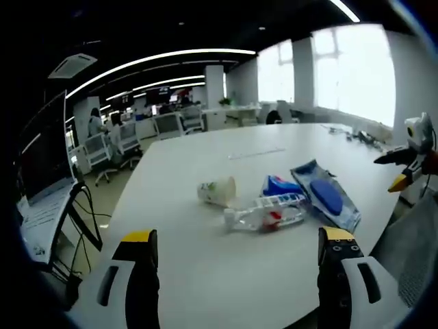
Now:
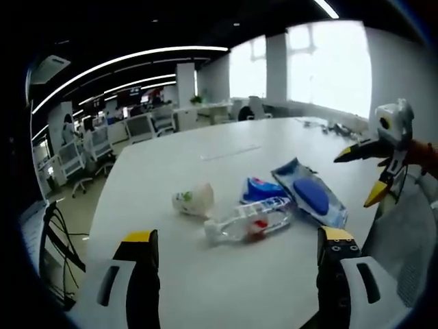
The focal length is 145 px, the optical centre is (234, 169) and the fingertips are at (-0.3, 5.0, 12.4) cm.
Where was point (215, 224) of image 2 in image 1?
[234, 212]
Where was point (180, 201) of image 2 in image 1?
[205, 190]
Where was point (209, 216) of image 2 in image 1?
[229, 206]
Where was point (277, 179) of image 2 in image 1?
[295, 177]
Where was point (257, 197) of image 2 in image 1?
[276, 192]
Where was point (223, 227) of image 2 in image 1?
[241, 216]
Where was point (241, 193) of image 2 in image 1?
[261, 189]
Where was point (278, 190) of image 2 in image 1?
[296, 188]
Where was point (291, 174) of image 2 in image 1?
[308, 174]
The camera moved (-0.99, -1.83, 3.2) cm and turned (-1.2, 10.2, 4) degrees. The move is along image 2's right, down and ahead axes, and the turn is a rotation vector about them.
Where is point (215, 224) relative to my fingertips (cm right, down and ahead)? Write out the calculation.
Match in image 1: (234, 212)
Lens distortion: small
With the camera's turn undone = (234, 212) rotated by (1.2, -10.2, -4) degrees = (211, 210)
Disparity in y = 210 - 224 = -14 px
Pixels from centre = 210 - 169 = 41 px
Depth = (focal length * move down - pixels from centre * move ahead) / disparity = (145 * (-1.83) - 41 * 3.2) / (-14) = (-265.35 - 131.2) / (-14) = -396.55 / (-14) = 28.3 cm
Right of the camera ≈ -3.8 cm
Down from the camera ≈ 11.3 cm
Offset = (right, down, depth) - fingertips = (-3.8, 11.3, 28.3) - (-0.3, 5.0, 12.4) = (-3.5, 6.3, 15.9) cm
If I closed now, would that point be between the fingertips? no
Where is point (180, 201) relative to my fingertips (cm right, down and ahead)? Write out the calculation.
Match in image 1: (205, 190)
Lens distortion: too large to triangulate
Estimated depth ≈ 29.3 cm
Right of the camera ≈ -11.7 cm
Down from the camera ≈ 6.9 cm
Offset = (right, down, depth) - fingertips = (-11.7, 6.9, 29.3) - (-0.3, 5.0, 12.4) = (-11.4, 1.9, 16.9) cm
If I closed now, would that point be between the fingertips? no
